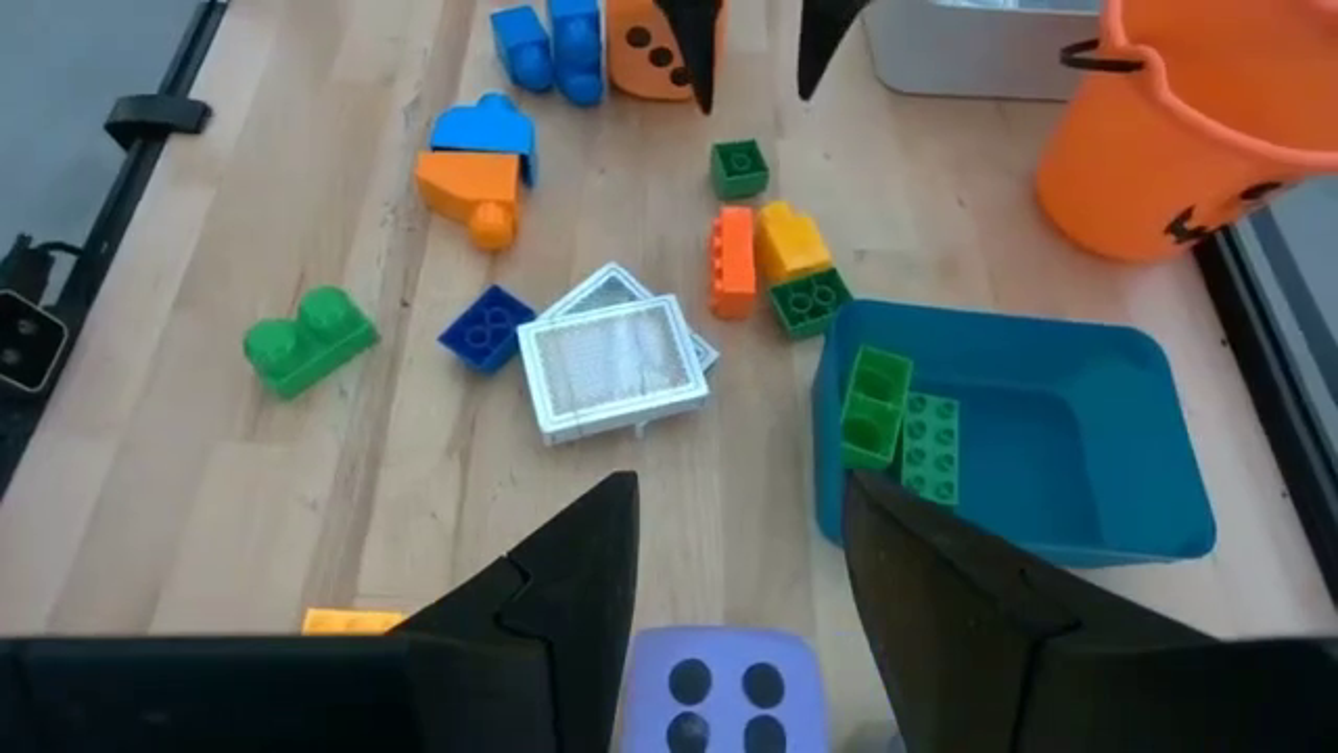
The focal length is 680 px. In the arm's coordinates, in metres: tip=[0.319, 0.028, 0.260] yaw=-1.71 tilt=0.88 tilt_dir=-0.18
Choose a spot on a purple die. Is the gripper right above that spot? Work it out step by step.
Purple die: at (722, 680)
Going straight down, the gripper lands at: (674, 655)
Gap right in the picture ≈ 0.018 m
Gap up in the picture ≈ -0.009 m
Picture right, in the arm's axes = (cos(yaw), sin(yaw)) = (cos(-1.71), sin(-1.71)) = (-0.139, -0.990)
Picture up, in the arm's axes = (-sin(yaw), cos(yaw)) = (0.990, -0.139)
Move = gap right * picture right + gap up * picture up = 0.018 * (-0.139, -0.990) + (-0.009) * (0.990, -0.139) = (-0.011, -0.017) m
Target = tip + move = (0.319, 0.028) + (-0.011, -0.017) = (0.308, 0.011) m
Distance to move = sqrt((-0.011)^2 + (-0.017)^2) = 0.02025 m
Lined up (within 0.02 m)? 0.02025 >= 0.02, so no
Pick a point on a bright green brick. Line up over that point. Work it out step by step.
Bright green brick: at (931, 463)
Going straight down, the gripper lands at: (674, 655)
Gap right in the picture ≈ 0.144 m
Gap up in the picture ≈ 0.108 m
Picture right, in the arm's axes = (cos(yaw), sin(yaw)) = (cos(-1.71), sin(-1.71)) = (-0.139, -0.990)
Picture up, in the arm's axes = (-sin(yaw), cos(yaw)) = (0.990, -0.139)
Move = gap right * picture right + gap up * picture up = 0.144 * (-0.139, -0.990) + 0.108 * (0.990, -0.139) = (0.087, -0.158) m
Target = tip + move = (0.319, 0.028) + (0.087, -0.158) = (0.406, -0.130) m
Distance to move = sqrt(0.087^2 + (-0.158)^2) = 0.180 m
Already lined up (within 0.02 m)? 0.180 >= 0.02, so no
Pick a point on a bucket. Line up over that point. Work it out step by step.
Bucket: at (1201, 118)
Going straight down, the gripper lands at: (674, 655)
Gap right in the picture ≈ 0.266 m
Gap up in the picture ≈ 0.249 m
Picture right, in the arm's axes = (cos(yaw), sin(yaw)) = (cos(-1.71), sin(-1.71)) = (-0.139, -0.990)
Picture up, in the arm's axes = (-sin(yaw), cos(yaw)) = (0.990, -0.139)
Move = gap right * picture right + gap up * picture up = 0.266 * (-0.139, -0.990) + 0.249 * (0.990, -0.139) = (0.210, -0.298) m
Target = tip + move = (0.319, 0.028) + (0.210, -0.298) = (0.529, -0.270) m
Distance to move = sqrt(0.210^2 + (-0.298)^2) = 0.365 m
Already lined up (within 0.02 m)? 0.365 >= 0.02, so no
